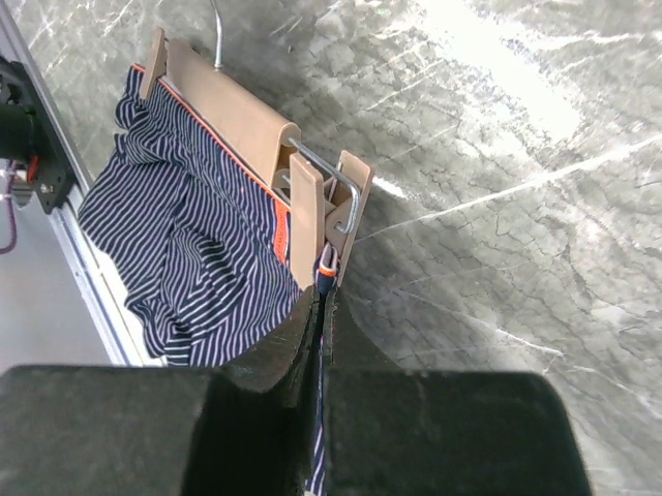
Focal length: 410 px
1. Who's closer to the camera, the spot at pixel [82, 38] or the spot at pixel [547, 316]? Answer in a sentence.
When the spot at pixel [82, 38] and the spot at pixel [547, 316] are compared by distance to the camera, the closer is the spot at pixel [547, 316].
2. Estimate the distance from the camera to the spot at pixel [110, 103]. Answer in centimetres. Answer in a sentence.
In camera coordinates, the spot at pixel [110, 103] has a depth of 40.2 centimetres.
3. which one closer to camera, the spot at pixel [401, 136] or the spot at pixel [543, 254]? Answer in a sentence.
Weighing the spot at pixel [401, 136] against the spot at pixel [543, 254] for camera distance, the nearer is the spot at pixel [543, 254].
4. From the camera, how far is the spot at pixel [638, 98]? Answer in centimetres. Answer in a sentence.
The distance between the camera and the spot at pixel [638, 98] comes out to 17.5 centimetres.
